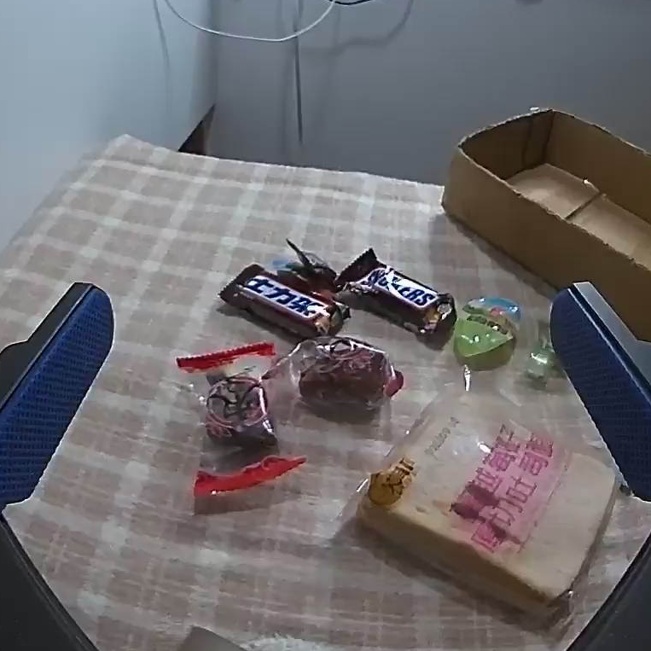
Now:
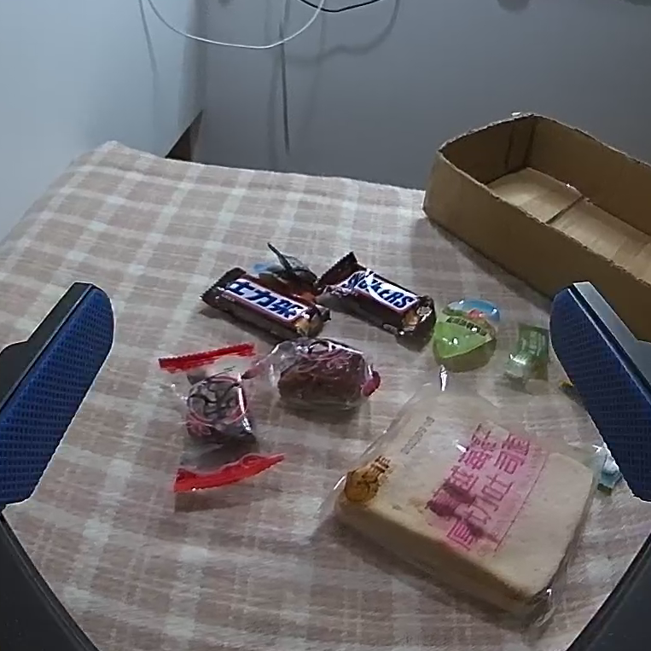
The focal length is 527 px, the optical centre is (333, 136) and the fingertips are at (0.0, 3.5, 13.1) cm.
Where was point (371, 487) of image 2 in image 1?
[395, 490]
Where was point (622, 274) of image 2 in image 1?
[641, 271]
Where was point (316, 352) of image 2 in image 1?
[338, 352]
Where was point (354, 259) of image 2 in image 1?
[373, 256]
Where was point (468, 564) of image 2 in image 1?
[491, 566]
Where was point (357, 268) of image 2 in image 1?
[376, 265]
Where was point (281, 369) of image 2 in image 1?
[302, 368]
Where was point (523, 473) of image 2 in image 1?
[547, 474]
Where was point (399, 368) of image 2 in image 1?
[420, 367]
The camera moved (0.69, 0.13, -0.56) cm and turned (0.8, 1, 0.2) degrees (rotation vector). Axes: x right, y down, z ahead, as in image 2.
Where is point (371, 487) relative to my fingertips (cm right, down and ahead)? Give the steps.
Match in image 1: (395, 490)
Lens distortion: too large to triangulate
Depth by eye ~ 18.9 cm
Right of the camera ~ 1.6 cm
Down from the camera ~ 15.1 cm
Offset = (right, down, depth) - fingertips = (1.6, 15.1, 18.9) - (0.0, 3.5, 13.1) = (1.6, 11.6, 5.8) cm
Between the fingers? no
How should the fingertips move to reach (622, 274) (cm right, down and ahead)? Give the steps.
Match in image 1: (641, 271)
Lens distortion: too large to triangulate
Depth by eye ~ 29.1 cm
Right of the camera ~ 18.4 cm
Down from the camera ~ 8.8 cm
Offset = (right, down, depth) - fingertips = (18.4, 8.8, 29.1) - (0.0, 3.5, 13.1) = (18.4, 5.3, 16.0) cm
Between the fingers? no
